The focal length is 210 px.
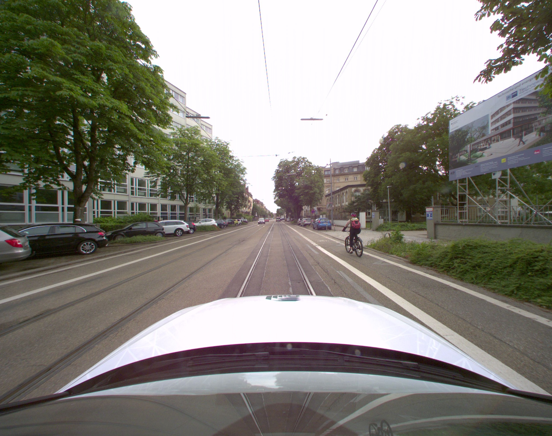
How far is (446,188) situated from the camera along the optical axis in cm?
2007

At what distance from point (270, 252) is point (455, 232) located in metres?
10.1

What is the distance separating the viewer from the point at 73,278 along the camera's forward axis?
217 inches

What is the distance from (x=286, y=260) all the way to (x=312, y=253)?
1831mm

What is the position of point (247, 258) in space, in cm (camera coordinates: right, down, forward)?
(-122, 156, 786)

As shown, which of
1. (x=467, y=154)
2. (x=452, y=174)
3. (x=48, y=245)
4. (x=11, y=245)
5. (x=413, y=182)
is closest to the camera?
(x=11, y=245)

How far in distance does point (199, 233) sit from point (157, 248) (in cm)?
1092

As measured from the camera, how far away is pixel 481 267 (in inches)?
197

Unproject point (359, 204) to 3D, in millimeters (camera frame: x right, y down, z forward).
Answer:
(14188, -2229, 36791)

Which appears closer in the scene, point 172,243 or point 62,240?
point 62,240

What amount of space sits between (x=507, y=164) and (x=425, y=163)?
13.1 meters

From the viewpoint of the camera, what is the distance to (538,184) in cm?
1947

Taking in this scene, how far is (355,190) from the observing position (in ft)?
143

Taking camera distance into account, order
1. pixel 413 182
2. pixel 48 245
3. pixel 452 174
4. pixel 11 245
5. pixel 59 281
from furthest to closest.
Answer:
pixel 413 182
pixel 452 174
pixel 48 245
pixel 11 245
pixel 59 281

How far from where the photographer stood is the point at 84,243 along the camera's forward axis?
9292mm

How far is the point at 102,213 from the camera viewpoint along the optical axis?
30649 mm

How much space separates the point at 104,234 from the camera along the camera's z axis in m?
9.97

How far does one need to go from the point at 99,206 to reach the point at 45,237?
21744 millimetres

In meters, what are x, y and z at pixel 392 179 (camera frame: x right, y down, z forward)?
(15.33, -4.94, 28.02)

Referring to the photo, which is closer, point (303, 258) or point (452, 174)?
point (303, 258)

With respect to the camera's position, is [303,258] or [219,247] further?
[219,247]

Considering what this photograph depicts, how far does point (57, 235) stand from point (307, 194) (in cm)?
2889

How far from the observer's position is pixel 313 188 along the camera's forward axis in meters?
33.0
